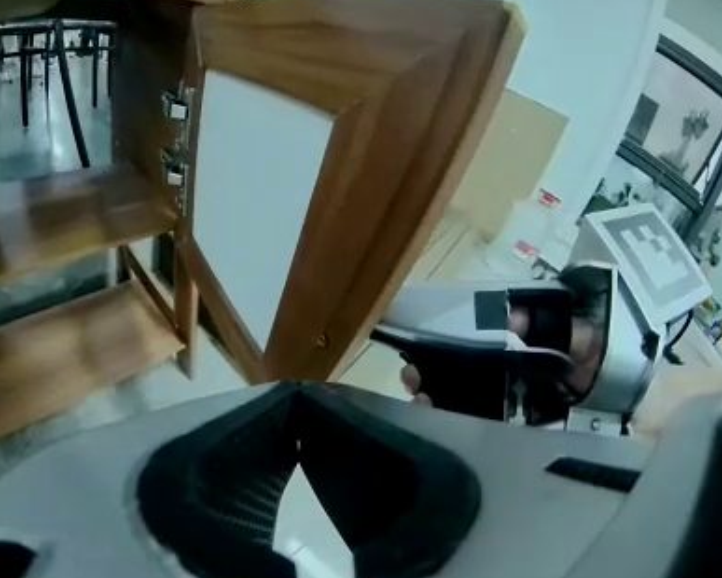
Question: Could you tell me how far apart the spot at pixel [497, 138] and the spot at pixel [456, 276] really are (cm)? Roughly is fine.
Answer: approx. 121 centimeters

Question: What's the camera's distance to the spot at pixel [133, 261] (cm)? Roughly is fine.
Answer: approx. 52 centimeters

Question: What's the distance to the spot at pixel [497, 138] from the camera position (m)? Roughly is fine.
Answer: approx. 1.75 meters

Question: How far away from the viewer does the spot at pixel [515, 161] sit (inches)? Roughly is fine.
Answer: approx. 69 inches

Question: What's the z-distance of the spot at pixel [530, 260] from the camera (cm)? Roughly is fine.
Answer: approx. 158 centimeters

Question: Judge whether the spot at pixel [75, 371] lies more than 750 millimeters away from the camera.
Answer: no

